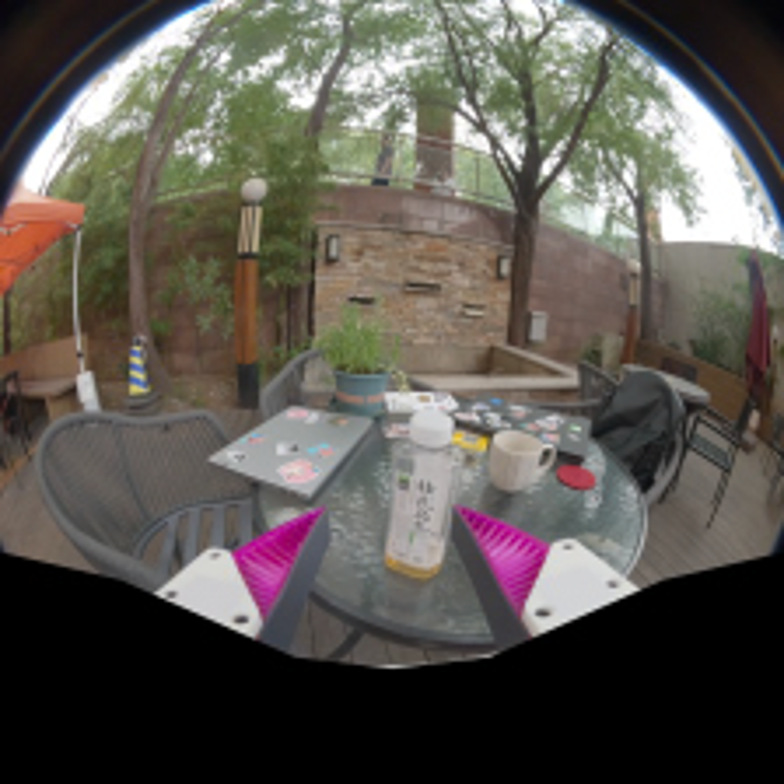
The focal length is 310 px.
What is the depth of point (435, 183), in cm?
332.7
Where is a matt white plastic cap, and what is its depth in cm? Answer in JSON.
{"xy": [432, 428], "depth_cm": 26.4}
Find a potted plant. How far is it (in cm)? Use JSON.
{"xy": [358, 348], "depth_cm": 70.4}
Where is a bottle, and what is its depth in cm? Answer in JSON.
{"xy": [425, 467], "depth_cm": 27.7}
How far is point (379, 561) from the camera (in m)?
0.343
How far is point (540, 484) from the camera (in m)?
0.494
